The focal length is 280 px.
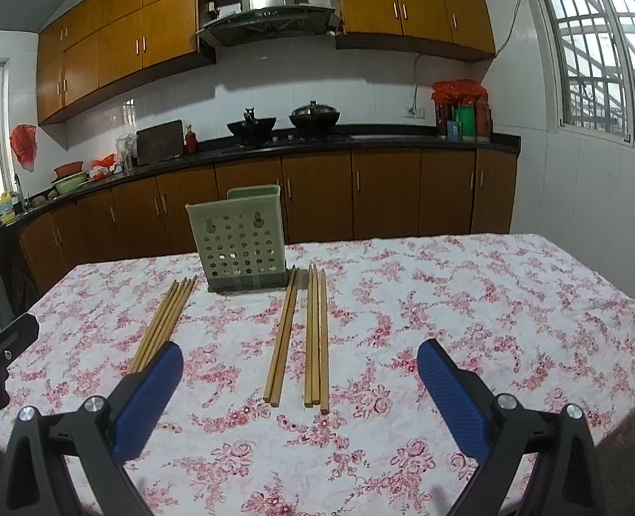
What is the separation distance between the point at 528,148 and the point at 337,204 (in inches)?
53.65

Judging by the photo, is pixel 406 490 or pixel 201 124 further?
pixel 201 124

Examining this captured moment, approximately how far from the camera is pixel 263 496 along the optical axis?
15.5 cm

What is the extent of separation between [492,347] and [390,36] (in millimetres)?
1919

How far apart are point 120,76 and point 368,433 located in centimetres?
226.9

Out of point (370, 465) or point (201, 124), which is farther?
point (201, 124)

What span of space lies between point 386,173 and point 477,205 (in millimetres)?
675

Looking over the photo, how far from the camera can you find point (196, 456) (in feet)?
0.596

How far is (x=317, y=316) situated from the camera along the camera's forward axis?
35.6cm

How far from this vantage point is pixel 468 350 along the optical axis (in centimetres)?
27.9

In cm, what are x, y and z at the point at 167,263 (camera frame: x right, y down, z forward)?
(-31.6, 1.0, 53.6)

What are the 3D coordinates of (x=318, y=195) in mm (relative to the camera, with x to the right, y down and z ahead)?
(7, -353, 1577)

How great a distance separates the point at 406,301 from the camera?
1.262 ft

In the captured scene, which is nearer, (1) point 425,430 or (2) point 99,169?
(1) point 425,430

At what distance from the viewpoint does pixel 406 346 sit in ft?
0.984

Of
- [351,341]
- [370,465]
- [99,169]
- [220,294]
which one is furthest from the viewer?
[99,169]

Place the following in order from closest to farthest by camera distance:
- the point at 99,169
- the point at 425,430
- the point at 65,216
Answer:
the point at 425,430 → the point at 65,216 → the point at 99,169

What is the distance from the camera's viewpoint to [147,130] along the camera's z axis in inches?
69.98

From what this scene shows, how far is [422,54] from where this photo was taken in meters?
1.683

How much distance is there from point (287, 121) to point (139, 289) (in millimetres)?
1798

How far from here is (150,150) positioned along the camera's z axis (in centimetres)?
183.1

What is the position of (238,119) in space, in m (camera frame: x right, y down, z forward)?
(-0.571, -1.037, 1.865)

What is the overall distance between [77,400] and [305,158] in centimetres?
147.8
